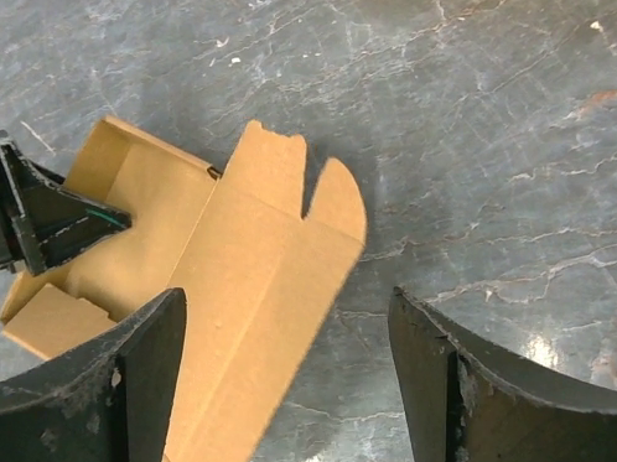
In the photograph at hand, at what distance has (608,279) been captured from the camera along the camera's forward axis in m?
0.292

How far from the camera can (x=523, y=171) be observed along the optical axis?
1.050 ft

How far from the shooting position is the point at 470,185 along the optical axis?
13.00 inches

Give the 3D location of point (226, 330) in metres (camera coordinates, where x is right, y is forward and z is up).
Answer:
(-0.052, 0.304, -0.063)

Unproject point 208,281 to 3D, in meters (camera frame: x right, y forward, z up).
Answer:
(-0.068, 0.329, -0.035)

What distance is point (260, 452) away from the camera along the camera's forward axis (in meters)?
0.347

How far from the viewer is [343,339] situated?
13.42 inches

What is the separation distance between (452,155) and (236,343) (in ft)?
0.633

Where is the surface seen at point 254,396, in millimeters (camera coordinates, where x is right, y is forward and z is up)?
(-31, 272, -95)

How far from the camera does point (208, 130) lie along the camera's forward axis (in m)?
0.413

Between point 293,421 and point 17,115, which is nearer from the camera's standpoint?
point 293,421

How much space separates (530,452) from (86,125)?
490 mm

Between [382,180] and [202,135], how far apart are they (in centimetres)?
16.3

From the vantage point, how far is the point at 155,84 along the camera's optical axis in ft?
1.453

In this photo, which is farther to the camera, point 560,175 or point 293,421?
point 293,421

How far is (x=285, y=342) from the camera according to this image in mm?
269

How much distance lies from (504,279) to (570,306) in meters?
0.040

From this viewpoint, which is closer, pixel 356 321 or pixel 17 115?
pixel 356 321

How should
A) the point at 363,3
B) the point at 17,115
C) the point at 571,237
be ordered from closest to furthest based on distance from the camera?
the point at 571,237, the point at 363,3, the point at 17,115

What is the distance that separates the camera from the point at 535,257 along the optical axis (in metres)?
0.308

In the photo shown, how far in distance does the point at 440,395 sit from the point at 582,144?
0.892ft

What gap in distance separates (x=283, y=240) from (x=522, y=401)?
230mm

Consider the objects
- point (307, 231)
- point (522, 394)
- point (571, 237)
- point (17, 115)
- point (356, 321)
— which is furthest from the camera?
point (17, 115)
